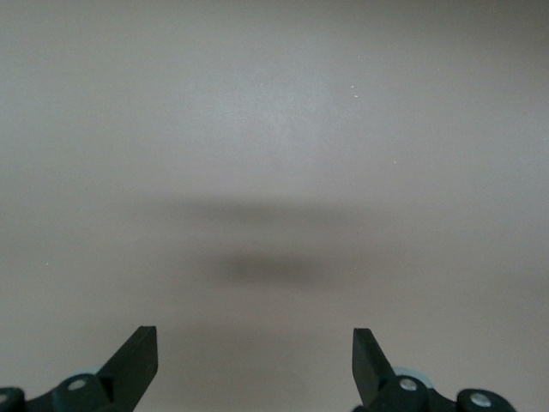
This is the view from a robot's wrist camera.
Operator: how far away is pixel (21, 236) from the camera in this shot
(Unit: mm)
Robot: 463 mm
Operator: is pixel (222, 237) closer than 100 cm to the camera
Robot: yes
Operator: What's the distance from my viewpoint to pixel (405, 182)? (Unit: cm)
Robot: 45.4 cm
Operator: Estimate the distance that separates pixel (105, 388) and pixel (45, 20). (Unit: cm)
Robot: 49.8 cm
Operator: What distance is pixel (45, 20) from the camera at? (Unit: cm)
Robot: 42.1 cm
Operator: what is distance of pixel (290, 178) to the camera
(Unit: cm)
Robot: 45.3 cm
